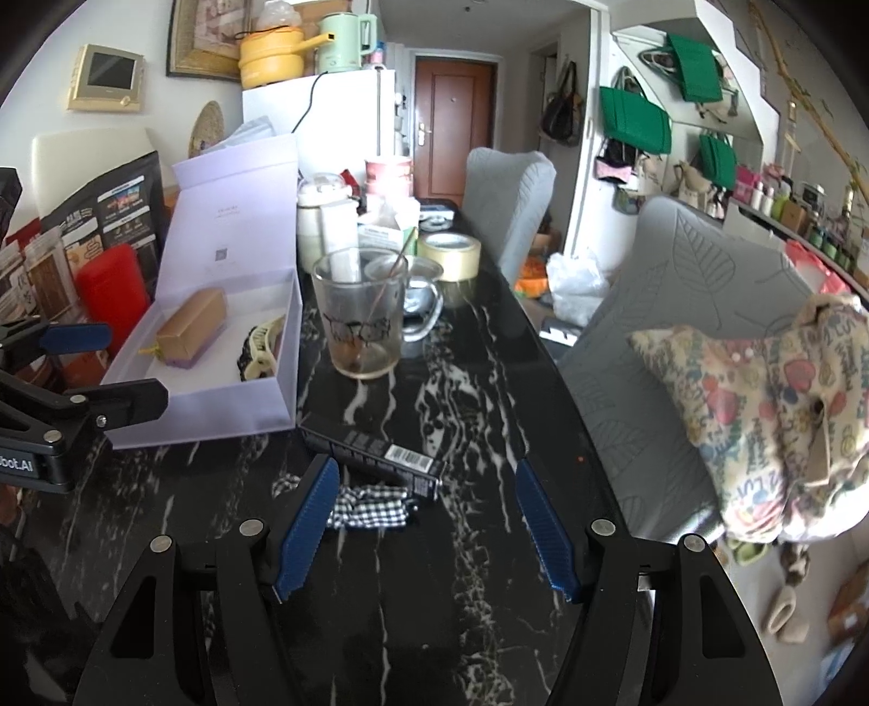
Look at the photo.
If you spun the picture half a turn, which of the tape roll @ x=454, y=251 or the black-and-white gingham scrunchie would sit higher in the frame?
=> The black-and-white gingham scrunchie
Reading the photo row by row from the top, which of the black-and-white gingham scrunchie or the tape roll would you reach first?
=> The tape roll
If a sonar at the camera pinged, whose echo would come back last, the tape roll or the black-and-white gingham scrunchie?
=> The tape roll
